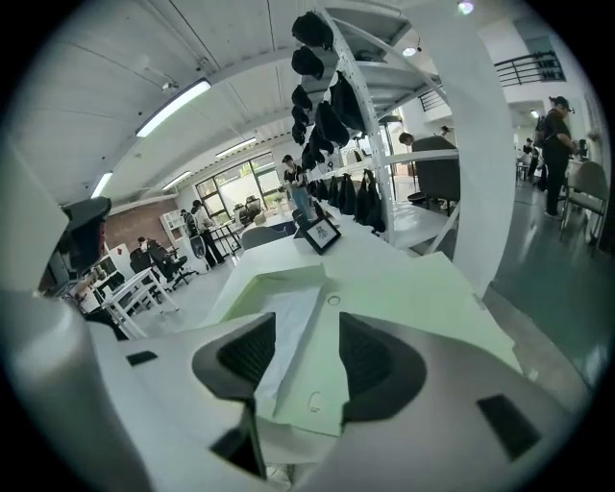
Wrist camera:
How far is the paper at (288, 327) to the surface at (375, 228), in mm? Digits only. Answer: 505
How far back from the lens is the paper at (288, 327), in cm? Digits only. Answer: 25.9
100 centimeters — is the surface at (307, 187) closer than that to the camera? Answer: No
